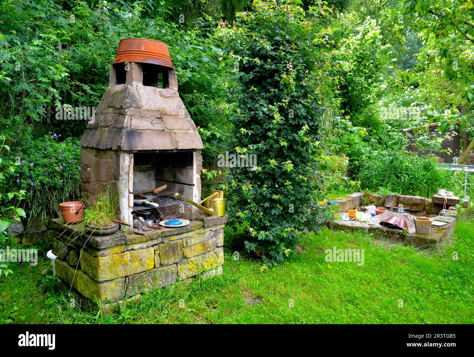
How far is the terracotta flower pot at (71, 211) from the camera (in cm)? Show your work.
Opposite edges: (59, 206), (84, 206)
Real size ≈ 28.5 cm
Size in the image = 84 − 59 = 25 px
Focal length ≈ 290 px
Depth = focal length × real size ÷ size in the image = 290 × 28.5 ÷ 25 = 330.6 cm
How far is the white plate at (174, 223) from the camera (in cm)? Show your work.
Opposite edges: (159, 223), (190, 222)
Real size ≈ 39.3 cm
Size in the image = √((190 − 159)² + (223 − 222)²) = 31 px
Depth = focal length × real size ÷ size in the image = 290 × 39.3 ÷ 31 = 367.6 cm
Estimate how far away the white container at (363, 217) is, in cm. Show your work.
Opposite edges: (355, 214), (372, 216)
Real size ≈ 36.9 cm
Size in the image = √((372 − 355)² + (216 − 214)²) = 17 px
Depth = focal length × real size ÷ size in the image = 290 × 36.9 ÷ 17 = 629.5 cm
